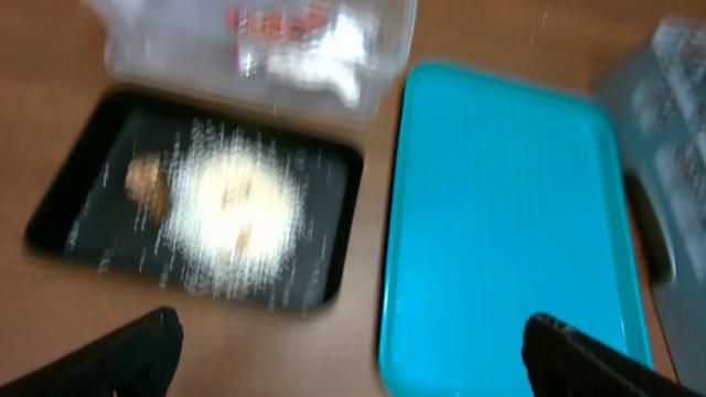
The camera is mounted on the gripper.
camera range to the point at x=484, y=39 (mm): 540
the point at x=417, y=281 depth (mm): 382
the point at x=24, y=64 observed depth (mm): 386
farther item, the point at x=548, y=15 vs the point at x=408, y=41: point at x=548, y=15
